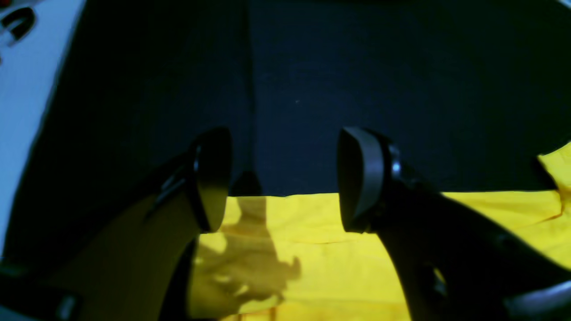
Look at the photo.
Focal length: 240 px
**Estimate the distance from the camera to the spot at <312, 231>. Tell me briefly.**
Looks like 22.9 cm.

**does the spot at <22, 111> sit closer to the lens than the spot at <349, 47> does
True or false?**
True.

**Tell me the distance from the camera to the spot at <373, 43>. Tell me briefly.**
Maybe 39.2 cm.

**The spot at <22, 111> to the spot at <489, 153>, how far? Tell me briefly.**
Close to 55.4 cm.

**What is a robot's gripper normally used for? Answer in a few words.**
Grasping and holding things

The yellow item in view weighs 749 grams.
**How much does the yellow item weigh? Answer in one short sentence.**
It weighs 749 grams.

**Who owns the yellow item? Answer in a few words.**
The photo can't tell.

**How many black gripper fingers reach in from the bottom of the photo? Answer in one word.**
Two

